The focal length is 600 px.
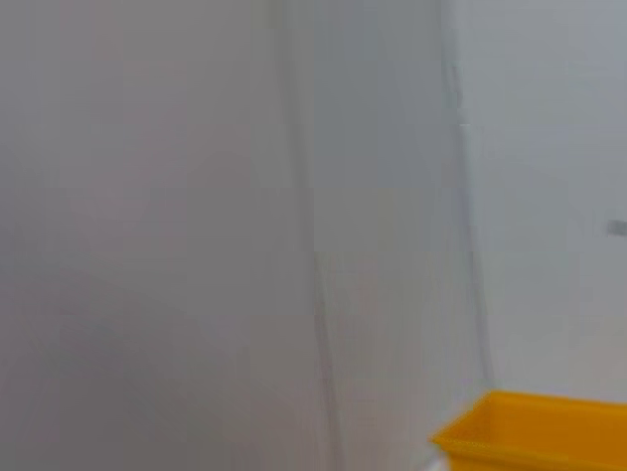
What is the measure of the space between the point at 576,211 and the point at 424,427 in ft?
1.167

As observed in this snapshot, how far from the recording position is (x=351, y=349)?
65.7 centimetres

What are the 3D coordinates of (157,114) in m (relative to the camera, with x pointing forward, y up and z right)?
(0.459, 0.091, -0.118)

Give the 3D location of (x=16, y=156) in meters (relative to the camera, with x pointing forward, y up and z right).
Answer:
(0.368, 0.048, -0.179)

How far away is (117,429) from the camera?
1.360 ft

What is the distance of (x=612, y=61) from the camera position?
791mm

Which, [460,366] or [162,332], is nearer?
[162,332]

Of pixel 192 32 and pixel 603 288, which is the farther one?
pixel 603 288

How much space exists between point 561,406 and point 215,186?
0.384 m

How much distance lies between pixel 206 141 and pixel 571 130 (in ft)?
1.792

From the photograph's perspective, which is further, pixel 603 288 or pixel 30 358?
pixel 603 288

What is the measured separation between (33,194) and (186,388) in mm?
185

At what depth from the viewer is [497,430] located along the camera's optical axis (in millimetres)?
622

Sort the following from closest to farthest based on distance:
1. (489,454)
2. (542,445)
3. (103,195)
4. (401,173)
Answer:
(103,195)
(489,454)
(542,445)
(401,173)

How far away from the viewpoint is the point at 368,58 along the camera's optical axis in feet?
2.336

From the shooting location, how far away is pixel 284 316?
1.867ft

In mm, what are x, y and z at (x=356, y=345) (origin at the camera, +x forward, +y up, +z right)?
(665, -121, 47)

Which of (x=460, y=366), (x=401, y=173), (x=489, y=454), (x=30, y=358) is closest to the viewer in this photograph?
(x=30, y=358)

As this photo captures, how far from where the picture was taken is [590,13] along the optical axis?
0.797m

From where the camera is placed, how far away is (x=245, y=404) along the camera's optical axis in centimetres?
51.8

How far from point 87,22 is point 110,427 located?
276mm

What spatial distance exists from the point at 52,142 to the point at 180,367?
0.617 feet

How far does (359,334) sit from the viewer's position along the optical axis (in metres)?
0.672
